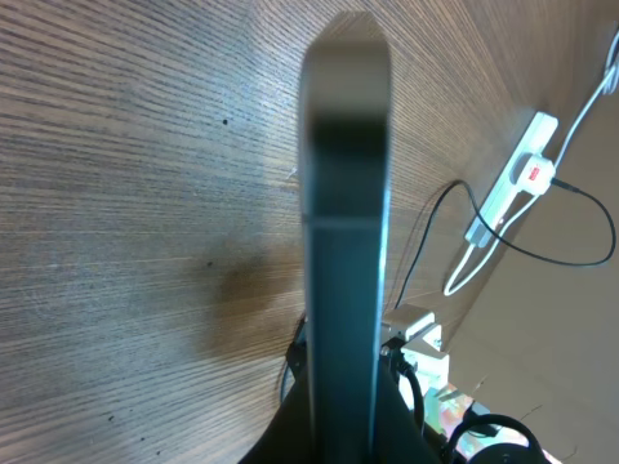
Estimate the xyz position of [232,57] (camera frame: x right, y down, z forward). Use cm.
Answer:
(-3.2, -7.3, 17.7)

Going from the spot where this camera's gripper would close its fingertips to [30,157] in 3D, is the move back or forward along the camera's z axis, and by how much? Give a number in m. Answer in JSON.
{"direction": "forward", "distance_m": 0.049}

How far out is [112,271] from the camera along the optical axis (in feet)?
0.622

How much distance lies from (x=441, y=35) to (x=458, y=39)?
0.090 ft

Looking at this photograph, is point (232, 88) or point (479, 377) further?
point (479, 377)

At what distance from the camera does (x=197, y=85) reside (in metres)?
0.172

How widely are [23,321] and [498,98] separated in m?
0.431

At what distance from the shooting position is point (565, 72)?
0.559m

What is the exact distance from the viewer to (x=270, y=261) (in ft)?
0.889

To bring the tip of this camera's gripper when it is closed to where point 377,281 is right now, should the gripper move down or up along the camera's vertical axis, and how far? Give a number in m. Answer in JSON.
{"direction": "up", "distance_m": 0.028}

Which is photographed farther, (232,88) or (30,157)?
(232,88)

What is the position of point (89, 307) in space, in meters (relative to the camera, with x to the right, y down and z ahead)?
(-0.096, 0.033, 0.191)

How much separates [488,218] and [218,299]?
453mm

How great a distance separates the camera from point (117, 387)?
23.0 centimetres

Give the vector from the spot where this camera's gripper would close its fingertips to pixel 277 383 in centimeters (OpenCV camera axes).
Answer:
(-3.5, 10.2, 28.3)

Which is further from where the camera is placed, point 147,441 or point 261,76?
point 147,441

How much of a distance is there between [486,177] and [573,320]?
54.7 cm

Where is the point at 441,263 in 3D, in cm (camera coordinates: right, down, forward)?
(18.7, 4.5, 57.8)

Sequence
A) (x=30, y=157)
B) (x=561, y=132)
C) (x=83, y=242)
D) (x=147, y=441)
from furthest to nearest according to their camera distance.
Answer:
(x=561, y=132) → (x=147, y=441) → (x=83, y=242) → (x=30, y=157)

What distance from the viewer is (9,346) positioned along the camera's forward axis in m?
0.173

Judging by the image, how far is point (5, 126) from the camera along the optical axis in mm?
134

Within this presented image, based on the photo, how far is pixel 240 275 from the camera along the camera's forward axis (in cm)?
25.8

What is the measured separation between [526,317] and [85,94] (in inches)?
38.97

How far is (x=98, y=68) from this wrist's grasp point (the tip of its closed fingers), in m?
0.127

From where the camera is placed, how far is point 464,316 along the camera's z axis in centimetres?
97.9

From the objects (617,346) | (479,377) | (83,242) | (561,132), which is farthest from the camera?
(479,377)

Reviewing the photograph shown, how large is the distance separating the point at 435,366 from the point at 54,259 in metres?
0.216
